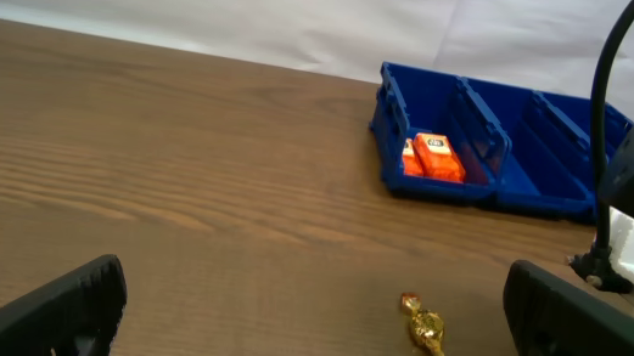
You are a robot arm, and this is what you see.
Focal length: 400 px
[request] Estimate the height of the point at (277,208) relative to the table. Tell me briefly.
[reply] The point at (277,208) is 0.0 centimetres above the table.
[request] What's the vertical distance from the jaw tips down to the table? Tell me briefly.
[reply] The fingertips are 15.9 centimetres off the table.
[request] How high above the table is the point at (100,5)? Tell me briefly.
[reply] Measured up from the table, the point at (100,5) is at 4.7 centimetres.
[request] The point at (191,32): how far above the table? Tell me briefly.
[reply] Measured up from the table, the point at (191,32) is at 3.1 centimetres.
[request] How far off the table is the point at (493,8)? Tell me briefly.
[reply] Measured up from the table, the point at (493,8) is at 14.3 centimetres.
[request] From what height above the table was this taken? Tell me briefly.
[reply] The lens's height over the table is 24.0 centimetres.
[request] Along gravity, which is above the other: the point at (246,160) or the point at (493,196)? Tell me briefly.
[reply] The one that's higher is the point at (493,196).
